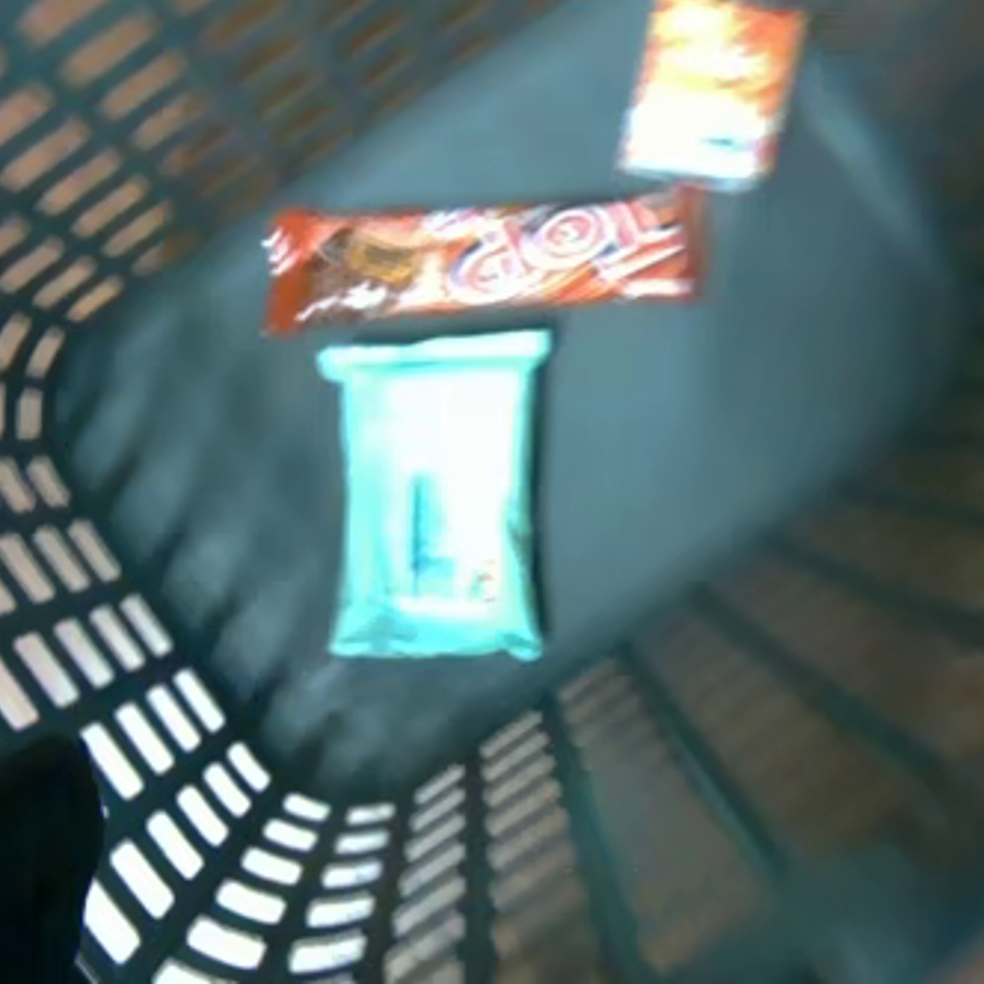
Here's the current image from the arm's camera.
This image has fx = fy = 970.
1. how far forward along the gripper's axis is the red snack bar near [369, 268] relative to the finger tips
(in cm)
about 31.1 cm
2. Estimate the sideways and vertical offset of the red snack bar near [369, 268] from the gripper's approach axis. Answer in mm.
left: 73 mm, then down: 32 mm
